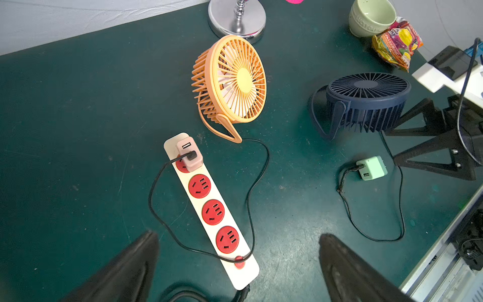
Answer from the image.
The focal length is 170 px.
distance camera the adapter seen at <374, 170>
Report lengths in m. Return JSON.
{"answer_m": 0.341}

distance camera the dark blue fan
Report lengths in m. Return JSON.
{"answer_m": 0.288}

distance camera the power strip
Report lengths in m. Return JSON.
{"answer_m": 0.260}

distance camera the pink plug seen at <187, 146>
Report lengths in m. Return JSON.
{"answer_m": 0.243}

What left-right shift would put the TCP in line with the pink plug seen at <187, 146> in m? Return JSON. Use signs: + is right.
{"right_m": -0.075}

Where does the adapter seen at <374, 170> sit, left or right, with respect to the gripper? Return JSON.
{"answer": "right"}

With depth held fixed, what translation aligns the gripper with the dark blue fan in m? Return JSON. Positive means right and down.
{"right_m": 0.217, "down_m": -0.027}

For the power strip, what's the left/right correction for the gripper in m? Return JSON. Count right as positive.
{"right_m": -0.026}

